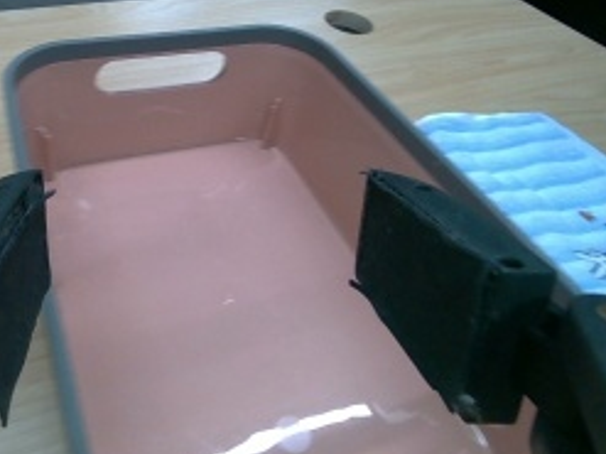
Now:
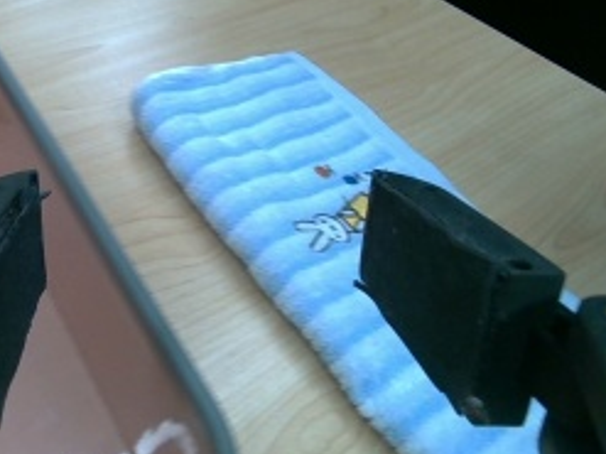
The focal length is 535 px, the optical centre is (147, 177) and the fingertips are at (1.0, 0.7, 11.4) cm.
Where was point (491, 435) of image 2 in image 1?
out of view
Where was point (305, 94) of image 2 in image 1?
[559, 150]
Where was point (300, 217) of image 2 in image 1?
[577, 248]
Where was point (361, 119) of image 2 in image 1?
out of view
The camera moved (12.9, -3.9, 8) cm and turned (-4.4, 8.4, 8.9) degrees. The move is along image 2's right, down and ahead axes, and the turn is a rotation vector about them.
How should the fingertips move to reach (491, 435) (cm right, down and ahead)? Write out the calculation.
Same point in image 1: out of view, so can't triangulate
Estimated depth ~ 20.6 cm
Right of the camera ~ 13.4 cm
Down from the camera ~ 10.1 cm
Offset = (right, down, depth) - fingertips = (13.4, 10.1, 20.6) - (1.0, 0.7, 11.4) = (12.4, 9.4, 9.2) cm
If I closed now, would that point be between the fingertips? no
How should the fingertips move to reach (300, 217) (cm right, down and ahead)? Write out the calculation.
Same point in image 1: (577, 248)
Lens distortion: small
Corrected for the turn = (577, 248) rotated by (4.4, -8.4, -8.9) degrees = (462, 147)
Shift in x = 462 - 300 = 162 px
Pixels from centre = 462 - 147 = 315 px
Depth = (focal length * move right - pixels from centre * move ahead) / shift = (535 * 12.9 - 315 * 8) / 162 = (6901.5 - 2520) / 162 = 4381.5 / 162 = 27.0 cm
Right of the camera = (x - centre x) * depth / focal length = (300 - 147) * 27.0 / 535 = 7.7 cm
Down from the camera = (y - centre y) * depth / focal length = (217 - 177) * 27.0 / 535 = 2.0 cm
Offset = (right, down, depth) - fingertips = (7.7, 2.0, 27.0) - (1.0, 0.7, 11.4) = (6.7, 1.3, 15.6) cm
If I closed now, would that point be between the fingertips? no
